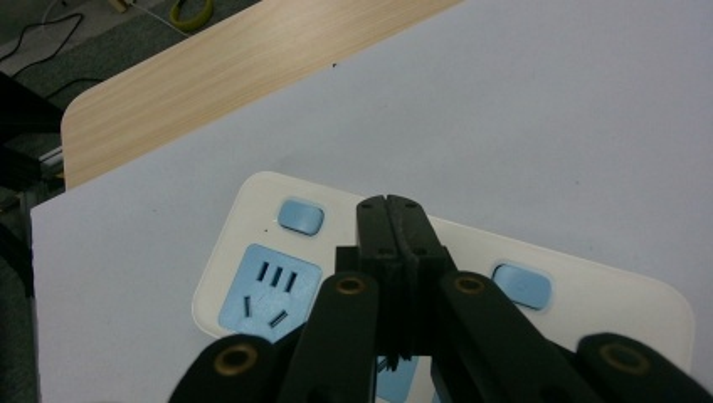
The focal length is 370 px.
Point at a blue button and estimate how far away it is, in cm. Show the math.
Position in the image: (300, 217)
Opposite edges: (296, 231), (305, 202)
Size in the image = √((305 − 296)² + (231 − 202)²) = 30 px
Physical size ≈ 1.2 cm
Distance from the camera = focal length × physical size / size in the image = 370 × 1.2 / 30 = 14.8 cm
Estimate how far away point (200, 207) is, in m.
0.19
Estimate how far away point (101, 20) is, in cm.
129.9
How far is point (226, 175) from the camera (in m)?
0.20
